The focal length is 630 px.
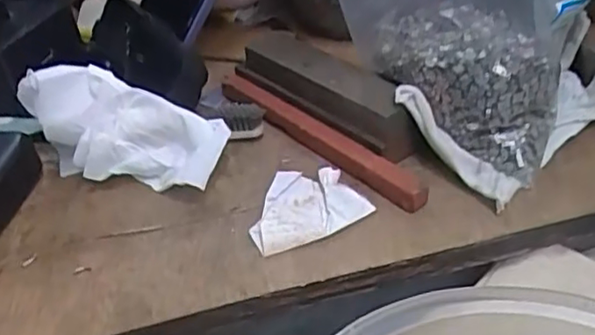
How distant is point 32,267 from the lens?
27.6 cm

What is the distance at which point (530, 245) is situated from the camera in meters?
0.276

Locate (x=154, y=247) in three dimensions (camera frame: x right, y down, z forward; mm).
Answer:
(-64, 36, 282)

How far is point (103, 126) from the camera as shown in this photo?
0.304 m

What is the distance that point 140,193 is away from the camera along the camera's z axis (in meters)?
0.311

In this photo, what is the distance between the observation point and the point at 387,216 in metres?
0.284

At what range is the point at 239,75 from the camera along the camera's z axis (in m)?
0.370

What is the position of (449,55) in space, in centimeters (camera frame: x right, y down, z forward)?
(7.0, -5.2, 29.2)

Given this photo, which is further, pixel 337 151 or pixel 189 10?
pixel 189 10

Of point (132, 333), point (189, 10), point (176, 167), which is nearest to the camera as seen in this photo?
point (132, 333)

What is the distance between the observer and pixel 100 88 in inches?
11.77

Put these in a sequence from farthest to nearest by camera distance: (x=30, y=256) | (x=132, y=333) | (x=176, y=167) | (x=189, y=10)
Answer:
1. (x=189, y=10)
2. (x=176, y=167)
3. (x=30, y=256)
4. (x=132, y=333)

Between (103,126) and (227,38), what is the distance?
170 mm

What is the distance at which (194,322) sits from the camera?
9.95 inches

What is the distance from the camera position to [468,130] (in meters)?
0.296

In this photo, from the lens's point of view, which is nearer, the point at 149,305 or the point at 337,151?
the point at 149,305

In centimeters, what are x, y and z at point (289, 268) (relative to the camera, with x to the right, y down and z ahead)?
(-0.3, 4.2, 26.3)

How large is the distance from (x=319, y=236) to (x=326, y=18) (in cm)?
17.7

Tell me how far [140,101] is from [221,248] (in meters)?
0.084

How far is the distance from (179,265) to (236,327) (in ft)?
0.118

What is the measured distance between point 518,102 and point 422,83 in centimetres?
4.4

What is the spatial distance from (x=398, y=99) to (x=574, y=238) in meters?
0.100
